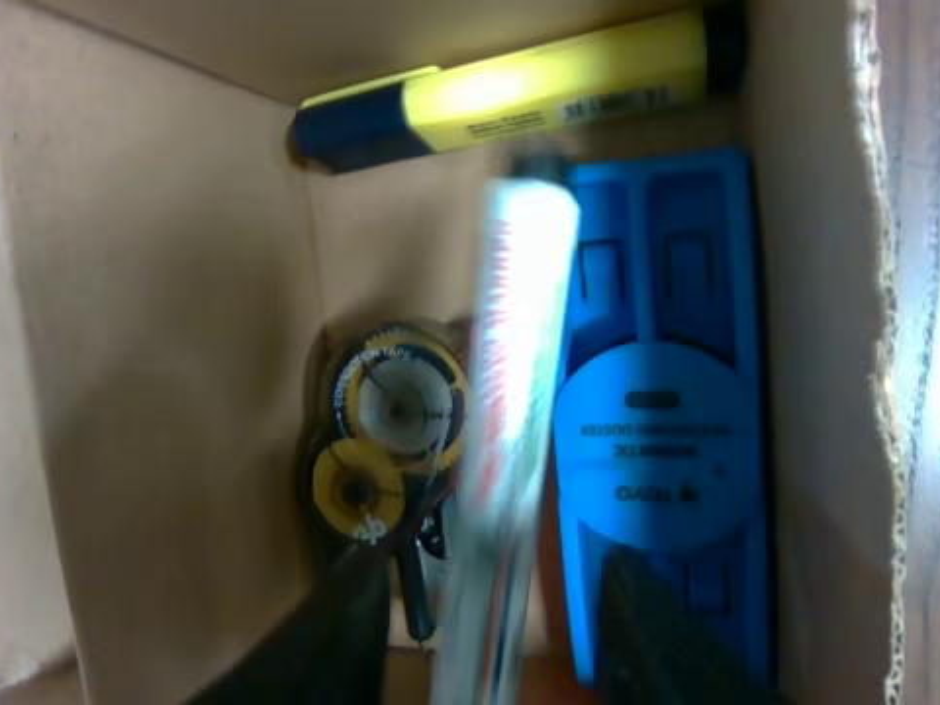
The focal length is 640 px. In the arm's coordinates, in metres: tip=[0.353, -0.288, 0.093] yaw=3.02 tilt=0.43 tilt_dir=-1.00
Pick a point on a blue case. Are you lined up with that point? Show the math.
Blue case: at (660, 423)
Spot straight below the gripper: (482, 578)
Gap right in the picture ~ 0.024 m
Gap up in the picture ~ 0.010 m
Picture right, in the arm's axes = (cos(yaw), sin(yaw)) = (cos(3.02), sin(3.02)) = (-0.993, 0.121)
Picture up, in the arm's axes = (-sin(yaw), cos(yaw)) = (-0.121, -0.993)
Move = gap right * picture right + gap up * picture up = 0.024 * (-0.993, 0.121) + 0.010 * (-0.121, -0.993) = (-0.025, -0.007) m
New position = tip + move = (0.353, -0.288) + (-0.025, -0.007) = (0.328, -0.295) m
Length of the move = sqrt((-0.025)**2 + (-0.007)**2) = 0.026 m
Lined up (within 0.02 m)? 0.026 >= 0.02, so no
